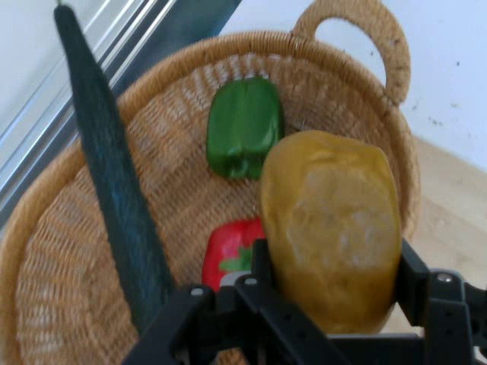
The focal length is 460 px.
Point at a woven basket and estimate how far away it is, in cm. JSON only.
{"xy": [68, 250], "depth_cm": 42.5}
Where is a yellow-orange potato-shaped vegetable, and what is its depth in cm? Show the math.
Pixel: (332, 227)
Opposite edges: (265, 232), (400, 232)
Apparent size = 400 − 265 = 135 px
True size ≈ 4.5 cm
Depth = focal length × true size / apparent size = 460 × 4.5 / 135 = 15.3 cm
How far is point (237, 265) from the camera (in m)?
0.34
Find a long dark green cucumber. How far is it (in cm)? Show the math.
Pixel: (114, 190)
Opposite edges: (90, 173), (131, 160)
Apparent size = √((131 − 90)² + (173 − 160)²) = 43 px
True size ≈ 3.3 cm
Depth = focal length × true size / apparent size = 460 × 3.3 / 43 = 35.3 cm
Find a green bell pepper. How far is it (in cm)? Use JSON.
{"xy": [244, 127], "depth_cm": 37.6}
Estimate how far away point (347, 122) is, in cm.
40.9
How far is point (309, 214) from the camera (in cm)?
15.3
